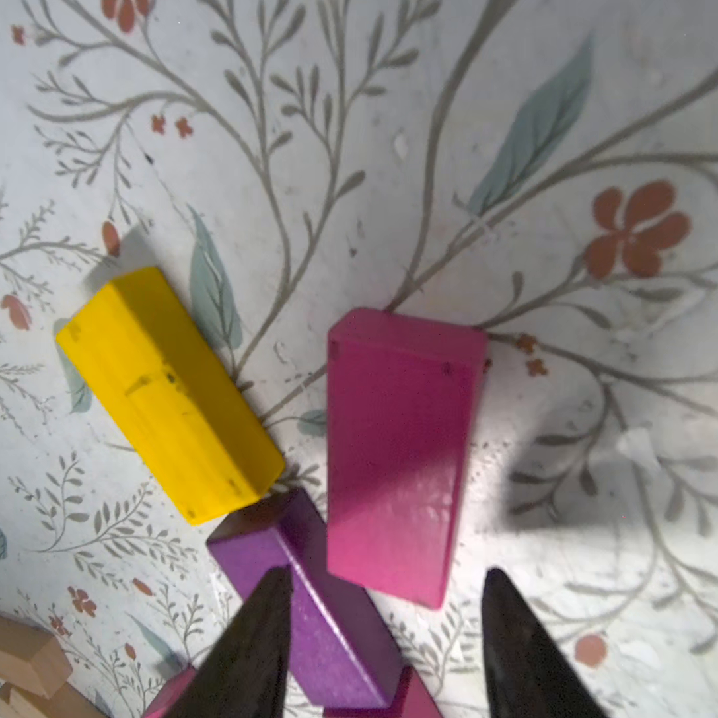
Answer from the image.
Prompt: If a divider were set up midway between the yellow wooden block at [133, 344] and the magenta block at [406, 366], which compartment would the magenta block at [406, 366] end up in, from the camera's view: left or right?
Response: right

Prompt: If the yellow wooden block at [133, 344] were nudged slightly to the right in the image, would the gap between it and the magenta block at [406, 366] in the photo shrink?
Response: yes

